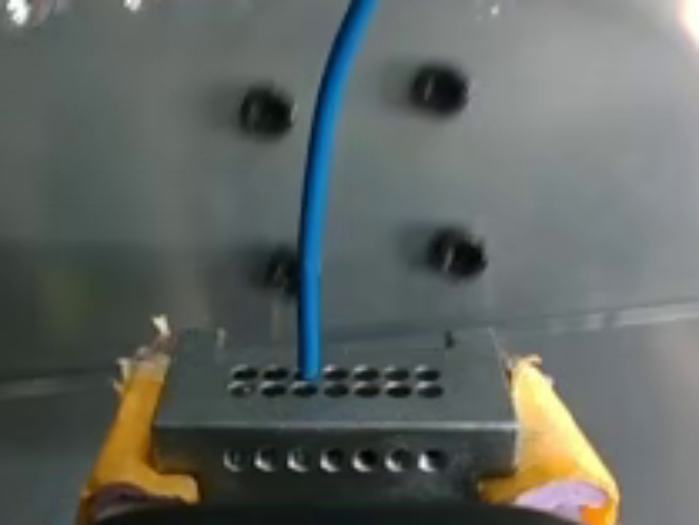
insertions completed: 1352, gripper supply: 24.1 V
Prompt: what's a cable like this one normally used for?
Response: Carrying electrical power or signals

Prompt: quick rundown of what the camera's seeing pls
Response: A grey metallic block with rows of round holes sits between two worn orange-yellow gripper fingers at the bottom. A blue cable runs down from the top edge to one of the holes. Behind it is a grey surface with four dark round peg-like parts.

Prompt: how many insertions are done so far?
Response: 1352 insertions

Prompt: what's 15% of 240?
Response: 36

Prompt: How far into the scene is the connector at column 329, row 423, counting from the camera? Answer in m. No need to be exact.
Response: 0.12 m

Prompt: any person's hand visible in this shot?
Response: No, there's no hand in view.

